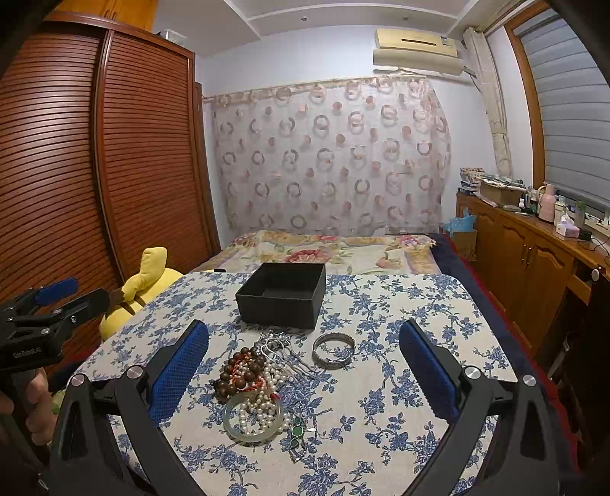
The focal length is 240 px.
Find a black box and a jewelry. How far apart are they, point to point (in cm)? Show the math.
Black box: pixel (286, 303), depth ≈ 34.7 cm
Jewelry: pixel (333, 336), depth ≈ 33.2 cm
Offset in the image plane ≈ 8.4 cm
Depth offset = 34.7 - 33.2 = 1.5 cm
Distance = √(offset in the image plane² + depth offset²) = √(8.4² + 1.5²) = 8.5 cm
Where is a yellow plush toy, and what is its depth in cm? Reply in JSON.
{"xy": [153, 277], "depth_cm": 68.3}
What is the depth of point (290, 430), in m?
0.200
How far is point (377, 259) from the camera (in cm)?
123.4
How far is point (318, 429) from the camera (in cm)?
20.0
